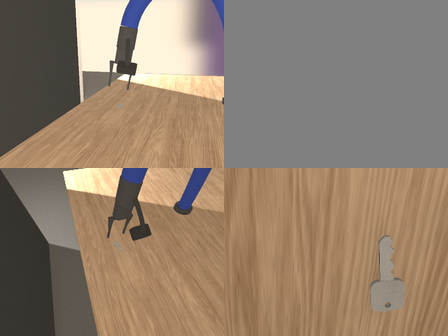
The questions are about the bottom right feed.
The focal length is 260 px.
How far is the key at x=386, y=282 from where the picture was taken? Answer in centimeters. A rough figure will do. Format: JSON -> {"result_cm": 15}
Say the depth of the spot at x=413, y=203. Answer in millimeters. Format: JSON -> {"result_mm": 141}
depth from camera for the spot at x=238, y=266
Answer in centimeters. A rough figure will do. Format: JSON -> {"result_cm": 15}
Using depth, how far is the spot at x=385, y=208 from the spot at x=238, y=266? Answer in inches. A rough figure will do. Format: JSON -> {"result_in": 3}
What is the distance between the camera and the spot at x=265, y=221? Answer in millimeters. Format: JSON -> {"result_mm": 144}
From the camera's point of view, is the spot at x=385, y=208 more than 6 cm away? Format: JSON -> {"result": true}
